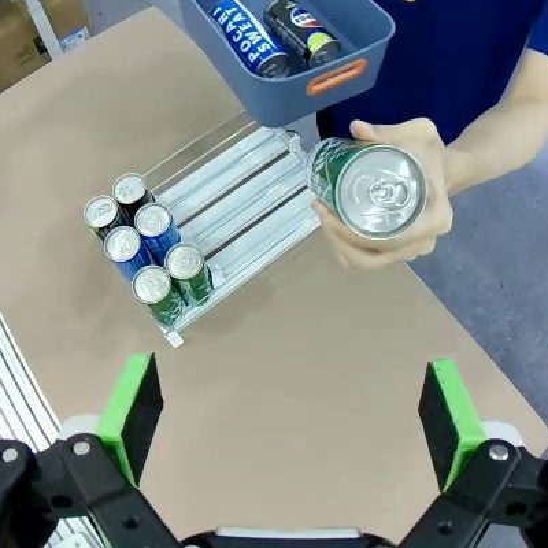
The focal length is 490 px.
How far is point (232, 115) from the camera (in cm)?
90.6
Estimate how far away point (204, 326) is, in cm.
74.4
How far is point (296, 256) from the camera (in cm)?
79.2
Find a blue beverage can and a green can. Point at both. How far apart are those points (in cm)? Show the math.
Blue beverage can: at (123, 245), depth: about 64.3 cm
Green can: at (154, 288), depth: about 62.2 cm
Offset across the image: about 7.2 cm
Depth offset = 64.3 - 62.2 = 2.1 cm
Distance = sqrt(offset across the image^2 + depth offset^2) = sqrt(7.2^2 + 2.1^2) = 7.5 cm
